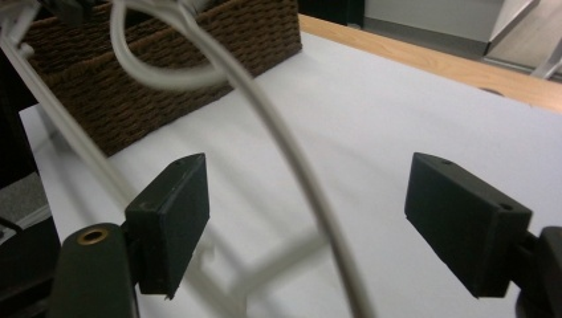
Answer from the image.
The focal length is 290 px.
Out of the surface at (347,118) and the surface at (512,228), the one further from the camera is the surface at (347,118).
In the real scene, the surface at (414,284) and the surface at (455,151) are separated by 16 cm, point to point.
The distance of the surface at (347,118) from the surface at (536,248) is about 32 cm.
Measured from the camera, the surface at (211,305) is 23 cm away.
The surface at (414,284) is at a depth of 23 cm.
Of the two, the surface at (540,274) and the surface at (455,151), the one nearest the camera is the surface at (540,274).
